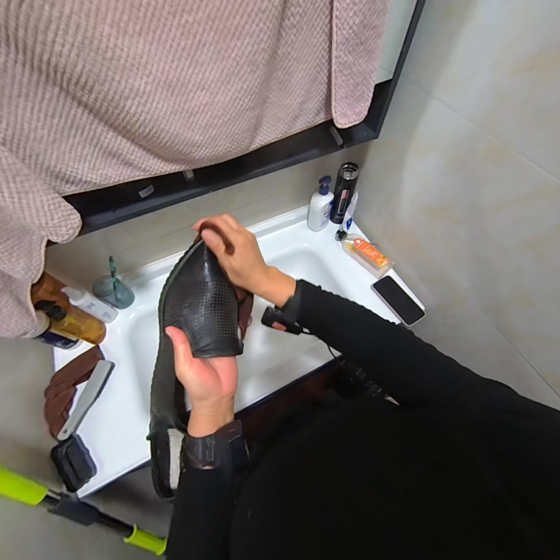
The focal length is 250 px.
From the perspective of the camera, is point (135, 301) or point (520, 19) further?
point (135, 301)

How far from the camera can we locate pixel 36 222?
12.94 inches

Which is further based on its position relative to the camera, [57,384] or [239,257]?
[57,384]

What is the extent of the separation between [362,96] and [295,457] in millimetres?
613

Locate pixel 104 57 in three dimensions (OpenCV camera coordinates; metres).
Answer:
(-0.195, -0.247, 0.278)

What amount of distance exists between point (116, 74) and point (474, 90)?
57.4 centimetres

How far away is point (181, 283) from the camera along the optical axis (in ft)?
1.163

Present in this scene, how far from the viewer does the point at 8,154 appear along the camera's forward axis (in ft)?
0.940

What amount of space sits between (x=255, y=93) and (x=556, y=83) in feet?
1.389

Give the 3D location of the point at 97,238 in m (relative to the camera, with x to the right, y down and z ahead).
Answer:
(-0.518, -0.119, 0.713)

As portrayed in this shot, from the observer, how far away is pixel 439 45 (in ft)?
1.545

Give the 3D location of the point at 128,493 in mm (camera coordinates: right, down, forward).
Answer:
(-438, 617, 723)

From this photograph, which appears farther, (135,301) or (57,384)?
(135,301)

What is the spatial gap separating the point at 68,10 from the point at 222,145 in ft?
0.685

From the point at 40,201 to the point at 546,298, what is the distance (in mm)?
841

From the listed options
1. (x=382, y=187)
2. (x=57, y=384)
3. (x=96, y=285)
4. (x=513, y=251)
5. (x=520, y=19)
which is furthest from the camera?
(x=382, y=187)

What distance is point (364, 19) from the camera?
0.359m

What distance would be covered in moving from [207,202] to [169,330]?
51.3 cm

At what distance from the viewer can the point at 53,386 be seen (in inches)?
23.53

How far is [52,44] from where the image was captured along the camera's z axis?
256mm

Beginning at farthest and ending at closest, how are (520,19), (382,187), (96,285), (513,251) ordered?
(382,187)
(96,285)
(513,251)
(520,19)

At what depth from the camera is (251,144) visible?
0.455 m

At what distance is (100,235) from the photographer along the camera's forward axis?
2.336ft
